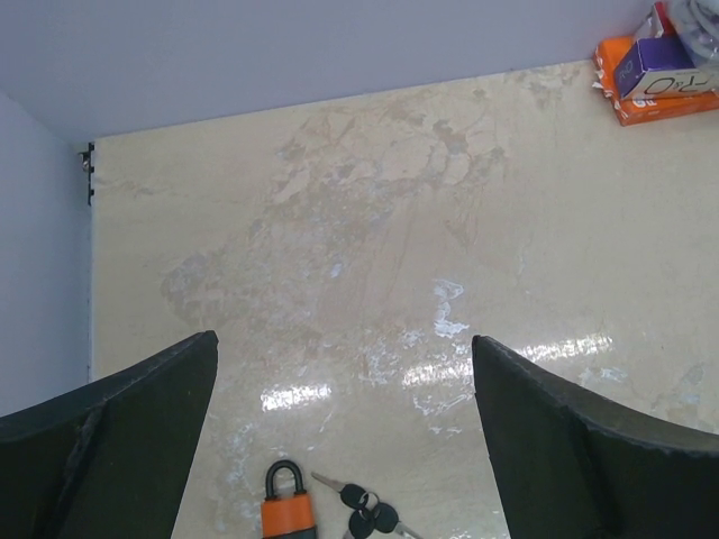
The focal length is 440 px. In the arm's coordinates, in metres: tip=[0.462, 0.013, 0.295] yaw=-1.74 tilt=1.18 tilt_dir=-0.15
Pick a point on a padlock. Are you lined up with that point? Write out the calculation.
Padlock: at (288, 517)
Where the gripper would land if lowered vertically: (367, 397)
Error right in the picture ≈ -0.065 m
Error up in the picture ≈ -0.097 m
Picture right, in the arm's axes = (cos(yaw), sin(yaw)) = (cos(-1.74), sin(-1.74)) = (-0.168, -0.986)
Picture up, in the arm's axes = (-sin(yaw), cos(yaw)) = (0.986, -0.168)
Move = error right · picture right + error up · picture up = -0.065 · (-0.168, -0.986) + (-0.097) · (0.986, -0.168) = (-0.085, 0.080) m
Goal = tip + move = (0.462, 0.013) + (-0.085, 0.080) = (0.377, 0.093) m
Length of the move = √((-0.085)² + 0.080²) = 0.117 m
Lined up (within 0.02 m)? 0.117 ≥ 0.02, so no
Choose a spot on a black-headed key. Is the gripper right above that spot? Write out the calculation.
Black-headed key: at (361, 515)
Where the gripper would land if lowered vertically: (367, 397)
Error right in the picture ≈ -0.005 m
Error up in the picture ≈ -0.098 m
Picture right, in the arm's axes = (cos(yaw), sin(yaw)) = (cos(-1.74), sin(-1.74)) = (-0.168, -0.986)
Picture up, in the arm's axes = (-sin(yaw), cos(yaw)) = (0.986, -0.168)
Move = error right · picture right + error up · picture up = -0.005 · (-0.168, -0.986) + (-0.098) · (0.986, -0.168) = (-0.096, 0.021) m
Goal = tip + move = (0.462, 0.013) + (-0.096, 0.021) = (0.366, 0.034) m
Length of the move = √((-0.096)² + 0.021²) = 0.098 m
Lined up (within 0.02 m)? 0.098 ≥ 0.02, so no
